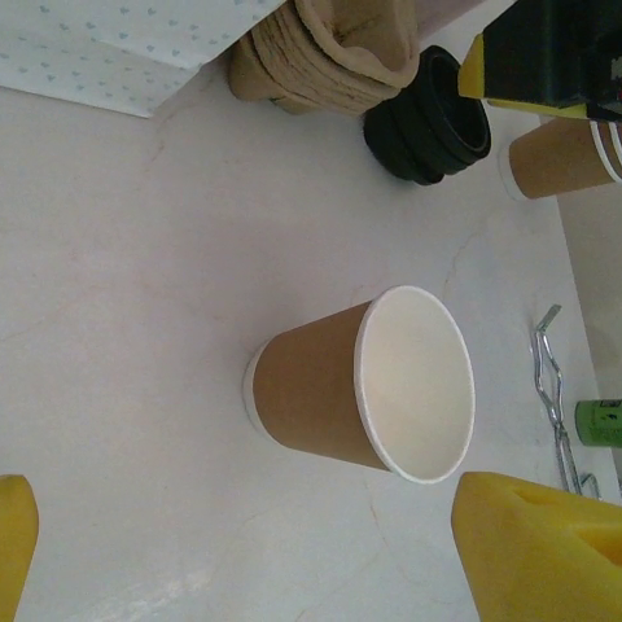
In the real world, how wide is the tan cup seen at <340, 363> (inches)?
4.2 in
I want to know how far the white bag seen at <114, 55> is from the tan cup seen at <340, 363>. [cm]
16.0 cm
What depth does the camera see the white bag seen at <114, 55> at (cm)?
21.2 cm
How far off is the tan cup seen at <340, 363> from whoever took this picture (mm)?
213 mm
